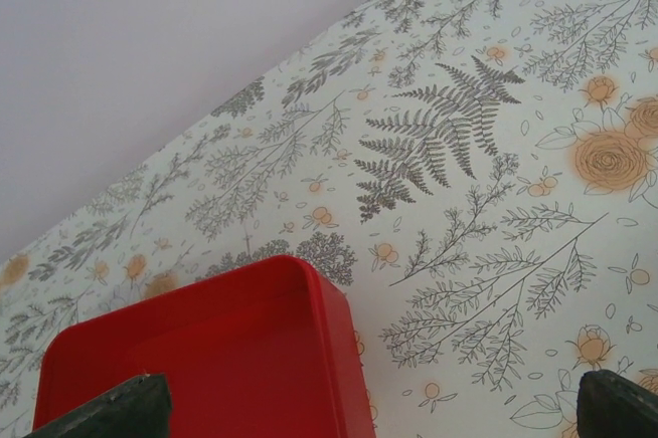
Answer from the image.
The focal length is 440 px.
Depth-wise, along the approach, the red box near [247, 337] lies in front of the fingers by 0.167 meters.
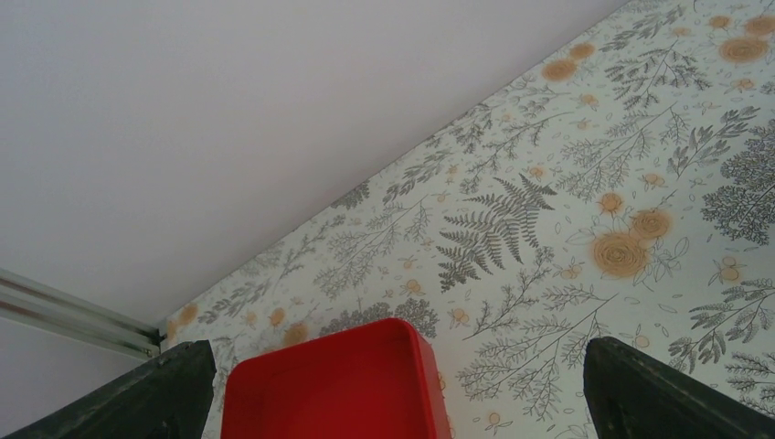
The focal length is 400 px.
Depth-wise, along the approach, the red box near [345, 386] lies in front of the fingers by 0.198 meters.
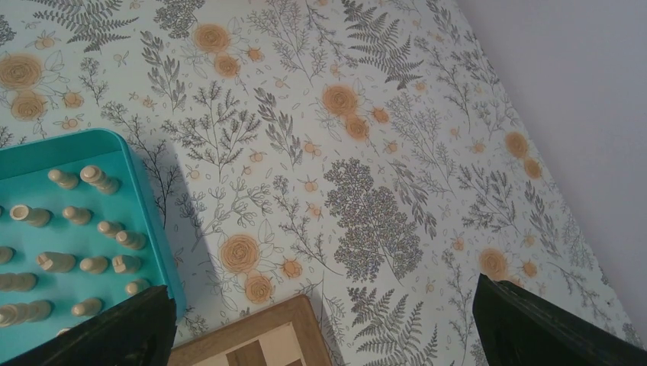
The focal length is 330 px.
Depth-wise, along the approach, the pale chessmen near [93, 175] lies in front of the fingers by 0.176 meters.
